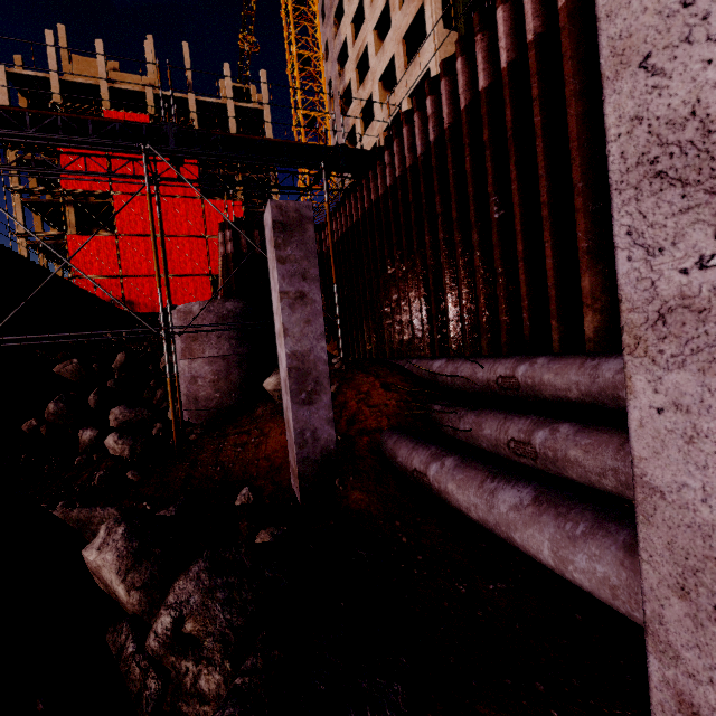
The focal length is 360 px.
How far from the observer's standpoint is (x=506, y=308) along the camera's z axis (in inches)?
236

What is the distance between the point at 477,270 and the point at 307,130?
108 ft

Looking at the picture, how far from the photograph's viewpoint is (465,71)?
633 cm

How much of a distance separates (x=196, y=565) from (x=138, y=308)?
1538 inches

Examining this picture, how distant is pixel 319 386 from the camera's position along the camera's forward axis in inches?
200

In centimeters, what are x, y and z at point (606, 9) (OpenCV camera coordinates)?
(54, -75, 77)

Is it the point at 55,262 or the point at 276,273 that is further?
the point at 55,262

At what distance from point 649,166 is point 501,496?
3.08 metres

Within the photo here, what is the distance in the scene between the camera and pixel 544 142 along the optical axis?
5012 millimetres

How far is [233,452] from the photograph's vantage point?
7.27 metres

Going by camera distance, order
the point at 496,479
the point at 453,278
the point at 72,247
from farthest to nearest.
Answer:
the point at 72,247
the point at 453,278
the point at 496,479

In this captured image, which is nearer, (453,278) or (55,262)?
(453,278)

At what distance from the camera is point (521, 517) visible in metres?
2.98

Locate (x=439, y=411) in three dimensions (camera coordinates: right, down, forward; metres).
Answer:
(1.29, 0.84, 5.68)

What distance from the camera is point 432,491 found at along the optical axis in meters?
4.28

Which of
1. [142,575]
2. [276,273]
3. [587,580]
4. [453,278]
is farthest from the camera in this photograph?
[453,278]

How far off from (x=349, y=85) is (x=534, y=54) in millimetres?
36559

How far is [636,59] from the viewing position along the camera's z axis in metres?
0.73

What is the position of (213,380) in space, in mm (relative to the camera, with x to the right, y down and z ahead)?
(-4129, 654, 10203)

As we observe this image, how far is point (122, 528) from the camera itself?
2395 mm

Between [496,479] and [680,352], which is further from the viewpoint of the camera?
[496,479]

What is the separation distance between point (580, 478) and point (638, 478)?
336cm

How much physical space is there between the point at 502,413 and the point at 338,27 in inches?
1844
